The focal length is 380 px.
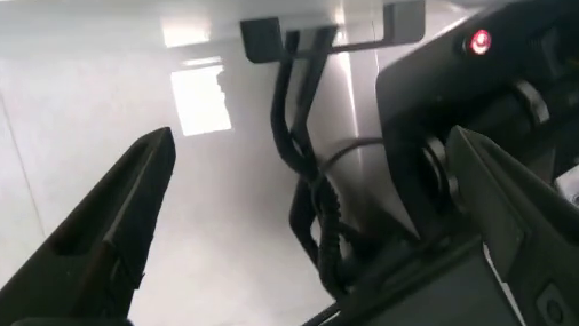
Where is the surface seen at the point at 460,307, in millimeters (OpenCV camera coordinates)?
(114, 96, 252)

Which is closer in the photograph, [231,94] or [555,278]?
[555,278]

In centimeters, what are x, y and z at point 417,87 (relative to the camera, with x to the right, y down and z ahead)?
(15.2, -9.0, 44.9)

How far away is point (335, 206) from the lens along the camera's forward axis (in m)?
0.440

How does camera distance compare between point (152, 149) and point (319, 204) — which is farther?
point (319, 204)

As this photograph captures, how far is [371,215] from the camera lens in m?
0.480

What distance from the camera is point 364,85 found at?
1.431ft

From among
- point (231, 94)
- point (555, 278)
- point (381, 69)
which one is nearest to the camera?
point (555, 278)

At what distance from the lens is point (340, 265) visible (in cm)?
42.7

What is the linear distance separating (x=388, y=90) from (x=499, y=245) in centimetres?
36.7

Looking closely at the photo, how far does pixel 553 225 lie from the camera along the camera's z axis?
87mm

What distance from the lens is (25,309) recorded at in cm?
6.8

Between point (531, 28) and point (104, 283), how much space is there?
542mm

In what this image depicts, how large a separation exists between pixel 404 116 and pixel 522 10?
0.619 feet

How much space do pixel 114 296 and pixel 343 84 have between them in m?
0.383

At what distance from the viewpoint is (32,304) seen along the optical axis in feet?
0.225

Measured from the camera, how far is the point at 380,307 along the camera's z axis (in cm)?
25.1

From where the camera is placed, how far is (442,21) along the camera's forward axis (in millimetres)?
432

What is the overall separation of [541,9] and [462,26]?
0.108 m

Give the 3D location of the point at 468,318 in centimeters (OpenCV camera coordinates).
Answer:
(12.0, 10.4, 25.4)

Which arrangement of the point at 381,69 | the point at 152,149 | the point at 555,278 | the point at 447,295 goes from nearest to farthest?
the point at 555,278
the point at 152,149
the point at 447,295
the point at 381,69

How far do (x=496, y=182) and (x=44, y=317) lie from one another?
107 millimetres

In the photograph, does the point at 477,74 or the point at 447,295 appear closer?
the point at 447,295
